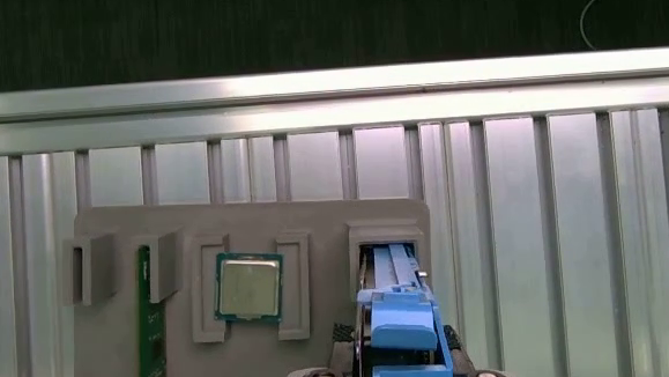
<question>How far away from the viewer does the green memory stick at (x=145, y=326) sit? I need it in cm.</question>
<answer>Approx. 24.2cm.</answer>
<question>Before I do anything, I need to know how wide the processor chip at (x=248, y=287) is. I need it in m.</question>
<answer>Approx. 0.035m.</answer>
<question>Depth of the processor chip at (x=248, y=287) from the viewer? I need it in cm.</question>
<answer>Approx. 25.2cm.</answer>
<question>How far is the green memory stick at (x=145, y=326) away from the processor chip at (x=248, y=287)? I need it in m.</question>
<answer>Approx. 0.058m.</answer>
